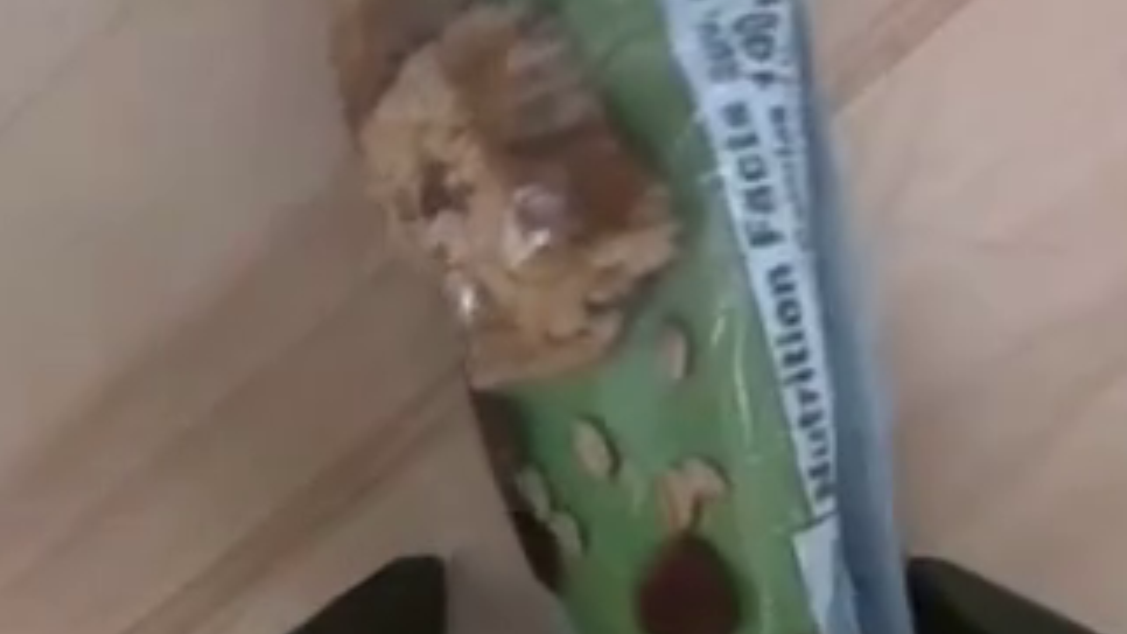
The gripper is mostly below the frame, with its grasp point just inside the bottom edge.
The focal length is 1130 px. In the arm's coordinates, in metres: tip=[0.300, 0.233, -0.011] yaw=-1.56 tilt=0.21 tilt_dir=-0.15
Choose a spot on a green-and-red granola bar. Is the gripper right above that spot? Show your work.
Green-and-red granola bar: pixel (652, 267)
Where the gripper would land: (658, 629)
Offset right in the picture ≈ -0.005 m
Offset up in the picture ≈ 0.035 m
Picture right, in the arm's axes = (cos(yaw), sin(yaw)) = (cos(-1.56), sin(-1.56)) = (0.011, -1.000)
Picture up, in the arm's axes = (-sin(yaw), cos(yaw)) = (1.000, 0.011)
Move = offset right × picture right + offset up × picture up = -0.005 × (0.011, -1.000) + 0.035 × (1.000, 0.011) = (0.035, 0.005) m
Target = tip + move = (0.300, 0.233) + (0.035, 0.005) = (0.335, 0.238) m
Distance to move = √(0.035² + 0.005²) = 0.035 m
Lined up (within 0.02 m)? 0.035 ≥ 0.02, so no
